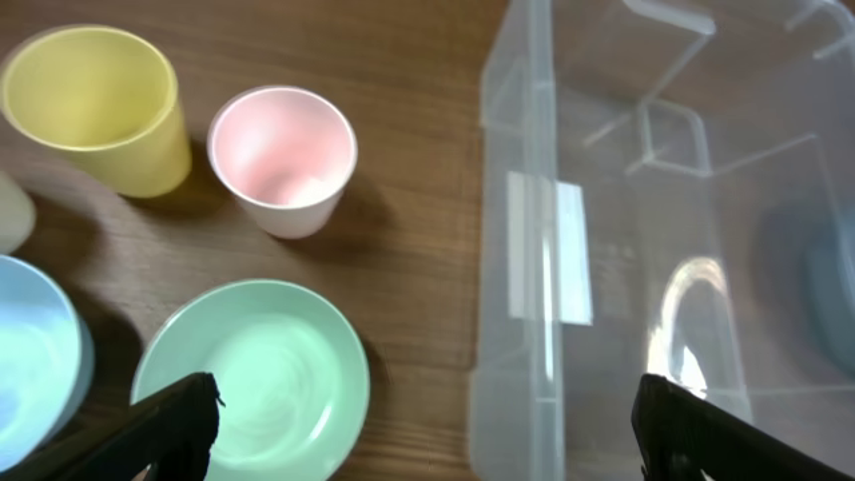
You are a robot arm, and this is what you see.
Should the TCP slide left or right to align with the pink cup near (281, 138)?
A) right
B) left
B) left
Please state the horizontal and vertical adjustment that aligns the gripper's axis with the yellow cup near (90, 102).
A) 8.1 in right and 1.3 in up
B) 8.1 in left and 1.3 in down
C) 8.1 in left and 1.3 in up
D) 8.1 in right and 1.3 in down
C) 8.1 in left and 1.3 in up
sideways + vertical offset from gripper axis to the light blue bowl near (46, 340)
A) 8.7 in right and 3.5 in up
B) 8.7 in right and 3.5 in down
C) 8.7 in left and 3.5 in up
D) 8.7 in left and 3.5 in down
D) 8.7 in left and 3.5 in down
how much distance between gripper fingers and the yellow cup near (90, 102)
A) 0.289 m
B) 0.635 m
A) 0.289 m
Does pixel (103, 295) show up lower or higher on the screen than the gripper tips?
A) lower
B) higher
B) higher
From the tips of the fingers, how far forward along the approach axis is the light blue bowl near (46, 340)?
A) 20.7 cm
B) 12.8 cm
B) 12.8 cm
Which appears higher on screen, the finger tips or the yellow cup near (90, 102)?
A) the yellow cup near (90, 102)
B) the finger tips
A) the yellow cup near (90, 102)
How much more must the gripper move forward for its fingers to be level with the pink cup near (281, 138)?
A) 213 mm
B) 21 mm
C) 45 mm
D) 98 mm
A) 213 mm
